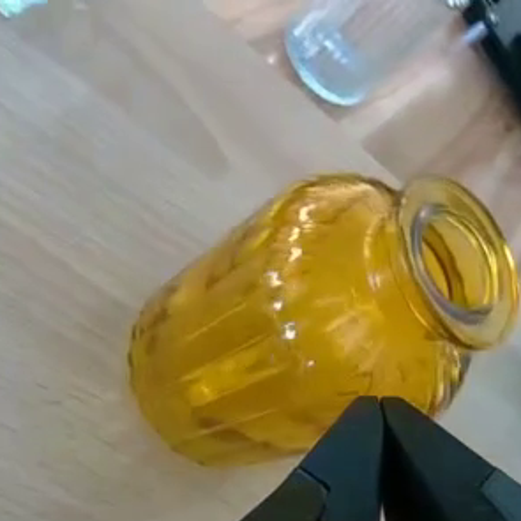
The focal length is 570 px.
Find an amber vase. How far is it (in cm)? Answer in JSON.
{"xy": [295, 336], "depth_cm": 11.6}
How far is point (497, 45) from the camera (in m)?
0.48
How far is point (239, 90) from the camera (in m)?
0.22
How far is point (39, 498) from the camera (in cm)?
13.8
